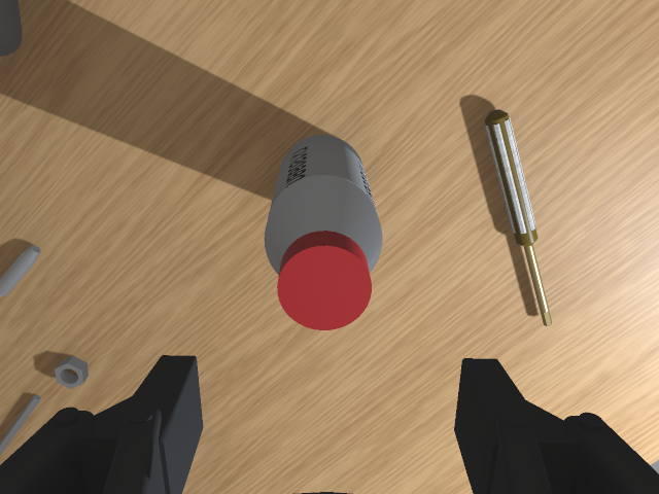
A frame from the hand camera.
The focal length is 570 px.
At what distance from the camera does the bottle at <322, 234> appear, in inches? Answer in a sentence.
Seen from the camera, the bottle at <322, 234> lies at a depth of 7.2 in.
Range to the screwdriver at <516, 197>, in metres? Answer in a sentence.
The camera sees the screwdriver at <516, 197> at a depth of 0.297 m.
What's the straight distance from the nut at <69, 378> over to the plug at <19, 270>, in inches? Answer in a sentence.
The nut at <69, 378> and the plug at <19, 270> are 3.0 in apart.
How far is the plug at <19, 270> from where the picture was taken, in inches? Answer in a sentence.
Along the camera's viewing axis, the plug at <19, 270> is 12.3 in out.
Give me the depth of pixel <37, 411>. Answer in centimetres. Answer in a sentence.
Pixel <37, 411> lies at roughly 35.8 cm from the camera.
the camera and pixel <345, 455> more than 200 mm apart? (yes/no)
yes
